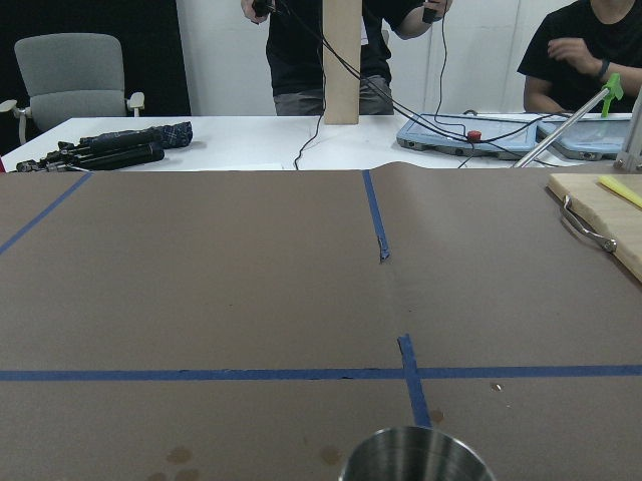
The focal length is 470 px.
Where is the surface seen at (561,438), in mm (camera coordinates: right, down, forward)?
(149, 121, 288)

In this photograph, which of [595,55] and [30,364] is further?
[595,55]

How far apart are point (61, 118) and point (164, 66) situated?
1.730 ft

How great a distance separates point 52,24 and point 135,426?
241.2 centimetres

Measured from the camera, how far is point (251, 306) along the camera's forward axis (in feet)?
1.335

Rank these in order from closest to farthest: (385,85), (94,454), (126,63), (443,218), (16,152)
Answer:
(94,454) → (443,218) → (16,152) → (385,85) → (126,63)

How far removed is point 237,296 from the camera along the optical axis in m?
0.419

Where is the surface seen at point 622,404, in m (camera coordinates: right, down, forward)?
(0.201, 0.108, 0.310)

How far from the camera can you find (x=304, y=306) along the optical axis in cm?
40.6

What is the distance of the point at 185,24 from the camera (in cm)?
225.7

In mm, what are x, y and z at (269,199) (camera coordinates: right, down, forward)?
(-66, -55, 593)

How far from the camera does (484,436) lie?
291 mm

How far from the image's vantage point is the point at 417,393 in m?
0.321

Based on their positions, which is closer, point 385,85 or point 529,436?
point 529,436

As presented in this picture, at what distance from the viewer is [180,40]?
2.206 meters

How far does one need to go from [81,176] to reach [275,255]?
1.201 feet

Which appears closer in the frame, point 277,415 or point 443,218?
point 277,415

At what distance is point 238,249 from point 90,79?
2076 millimetres

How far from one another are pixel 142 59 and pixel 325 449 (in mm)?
2339

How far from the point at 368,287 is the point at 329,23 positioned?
2.984 ft

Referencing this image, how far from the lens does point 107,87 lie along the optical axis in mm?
2183

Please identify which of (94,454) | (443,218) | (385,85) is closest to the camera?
(94,454)

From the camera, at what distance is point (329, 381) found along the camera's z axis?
331 millimetres
